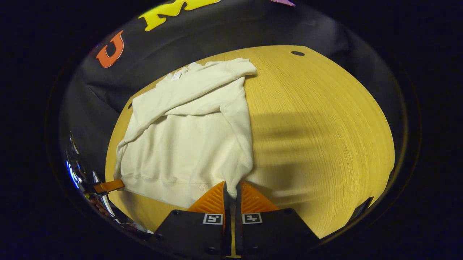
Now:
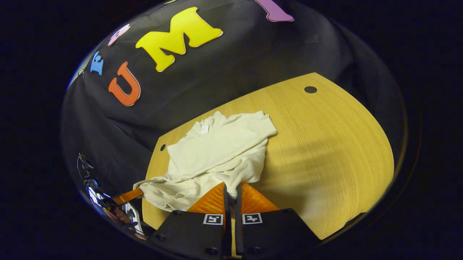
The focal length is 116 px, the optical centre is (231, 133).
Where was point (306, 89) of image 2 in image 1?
[293, 52]
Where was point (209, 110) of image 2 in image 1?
[187, 64]
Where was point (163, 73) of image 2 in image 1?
[150, 31]
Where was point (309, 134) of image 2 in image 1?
[295, 79]
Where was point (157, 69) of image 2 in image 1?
[146, 29]
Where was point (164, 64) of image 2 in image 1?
[154, 24]
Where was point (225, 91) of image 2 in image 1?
[206, 46]
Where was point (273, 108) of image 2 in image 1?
[255, 59]
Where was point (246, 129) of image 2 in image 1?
[221, 71]
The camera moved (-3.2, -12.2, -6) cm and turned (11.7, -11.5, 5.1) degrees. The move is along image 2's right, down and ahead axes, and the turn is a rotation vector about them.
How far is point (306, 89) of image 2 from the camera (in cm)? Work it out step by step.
Match in image 1: (293, 52)
Lens distortion: too large to triangulate
Depth ≈ 39.1 cm
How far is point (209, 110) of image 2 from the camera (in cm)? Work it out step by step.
Match in image 1: (187, 64)
Lens distortion: too large to triangulate
Depth ≈ 62.2 cm
